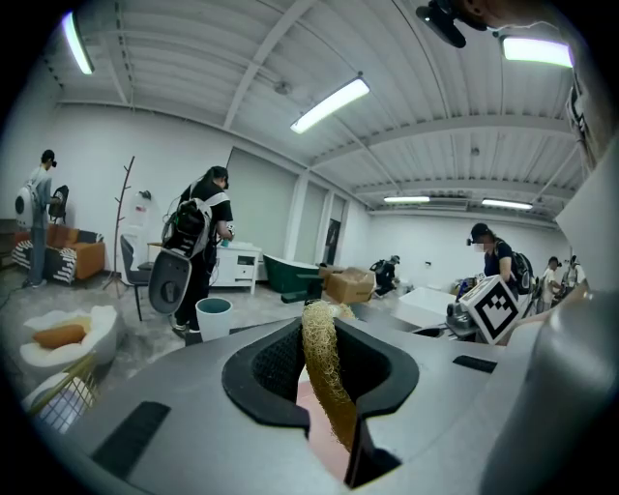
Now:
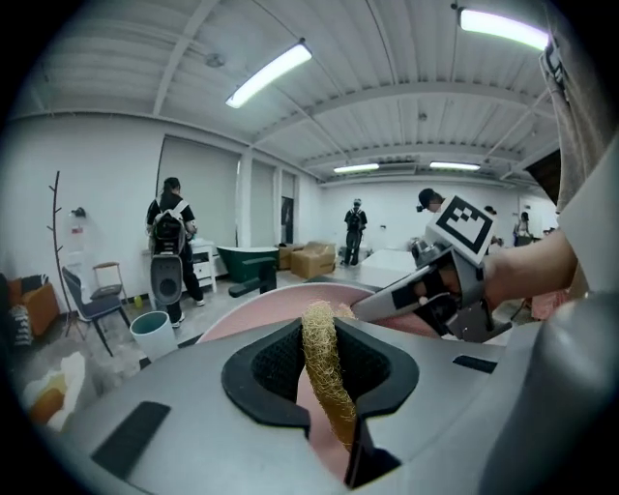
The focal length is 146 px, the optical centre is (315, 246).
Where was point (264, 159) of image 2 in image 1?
[319, 181]
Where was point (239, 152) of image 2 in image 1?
[297, 173]
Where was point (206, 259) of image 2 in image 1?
[251, 263]
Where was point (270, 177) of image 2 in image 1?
[322, 199]
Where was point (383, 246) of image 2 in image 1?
[425, 283]
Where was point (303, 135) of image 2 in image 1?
[357, 163]
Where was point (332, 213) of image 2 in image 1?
[377, 241]
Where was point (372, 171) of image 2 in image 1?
[423, 204]
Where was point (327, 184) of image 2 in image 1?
[376, 212]
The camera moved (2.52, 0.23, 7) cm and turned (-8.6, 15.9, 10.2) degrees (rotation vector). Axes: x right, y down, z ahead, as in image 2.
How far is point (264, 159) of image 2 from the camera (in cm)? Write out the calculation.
Match in image 1: (319, 181)
Lens distortion: too large to triangulate
Estimated depth ≈ 308.1 cm
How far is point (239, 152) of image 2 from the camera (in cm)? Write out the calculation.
Match in image 1: (297, 173)
Lens distortion: too large to triangulate
Estimated depth ≈ 255.3 cm
